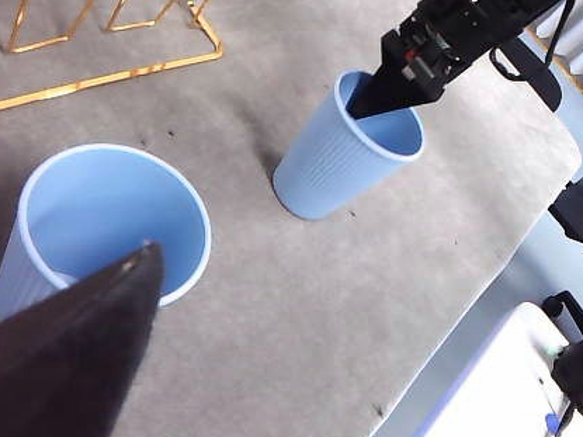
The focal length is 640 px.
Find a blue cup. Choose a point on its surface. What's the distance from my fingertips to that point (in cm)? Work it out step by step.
Where the fingertips would meet: pixel (377, 261), depth: about 13.3 cm
Blue cup: pixel (342, 153), depth: about 44.8 cm
Ahead = object depth - fingertip depth = 44.8 - 13.3 = 31.5 cm
Right of the fingertips: about -2.5 cm
Down from the fingertips: about -1.2 cm
Total distance = sqrt(ahead^2 + right^2 + down^2) = sqrt(31.5^2 + (-2.5)^2 + (-1.2)^2) = 31.6 cm
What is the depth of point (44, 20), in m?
0.464
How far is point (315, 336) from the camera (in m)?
0.447
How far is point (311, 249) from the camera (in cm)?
49.3
